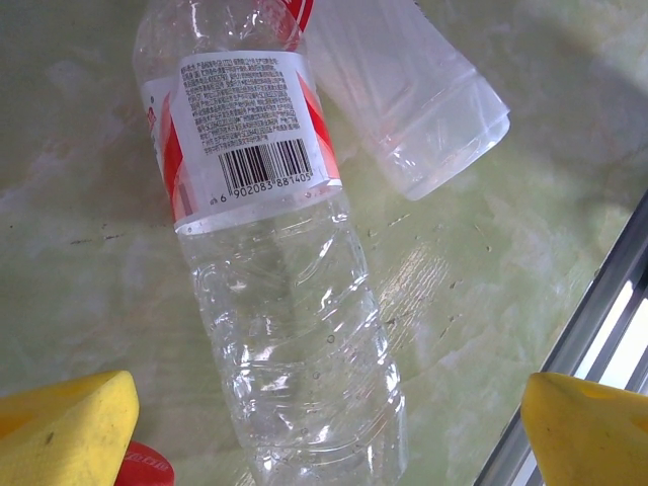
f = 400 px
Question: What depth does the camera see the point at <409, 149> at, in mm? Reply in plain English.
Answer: Along the camera's viewing axis, the point at <409, 149> is 147 millimeters out.

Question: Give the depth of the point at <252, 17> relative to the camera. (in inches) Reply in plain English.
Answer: The point at <252, 17> appears at a camera distance of 5.5 inches.

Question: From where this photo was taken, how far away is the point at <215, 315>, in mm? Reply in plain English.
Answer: In this image, the depth of the point at <215, 315> is roughly 177 millimeters.

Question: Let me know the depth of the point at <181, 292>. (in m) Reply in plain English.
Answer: Seen from the camera, the point at <181, 292> lies at a depth of 0.173 meters.

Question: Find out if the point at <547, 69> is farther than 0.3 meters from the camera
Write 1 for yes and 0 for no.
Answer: 0

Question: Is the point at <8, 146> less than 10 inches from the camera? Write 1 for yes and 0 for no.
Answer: 1

